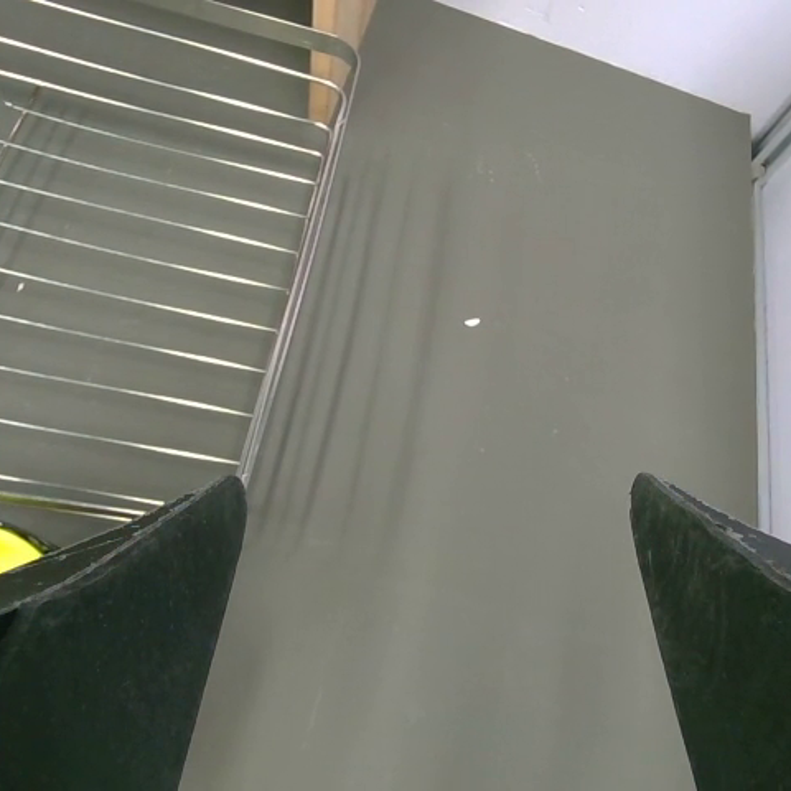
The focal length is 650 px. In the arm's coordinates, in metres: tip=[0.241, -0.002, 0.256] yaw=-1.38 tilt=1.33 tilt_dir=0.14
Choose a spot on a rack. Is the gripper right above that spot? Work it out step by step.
Rack: pixel (129, 163)
Going straight down, the gripper lands at: (343, 621)
Gap right in the image ≈ -0.173 m
Gap up in the image ≈ 0.299 m
Image right, in the arm's axes = (cos(yaw), sin(yaw)) = (cos(-1.38), sin(-1.38)) = (0.190, -0.982)
Image up, in the arm's axes = (-sin(yaw), cos(yaw)) = (0.982, 0.190)
Move = gap right * image right + gap up * image up = -0.173 * (0.190, -0.982) + 0.299 * (0.982, 0.190) = (0.261, 0.227) m
Goal = tip + move = (0.241, -0.002) + (0.261, 0.227) = (0.502, 0.225) m
Length of the move = sqrt(0.261^2 + 0.227^2) = 0.346 m
Lined up (within 0.02 m)? 0.346 >= 0.02, so no
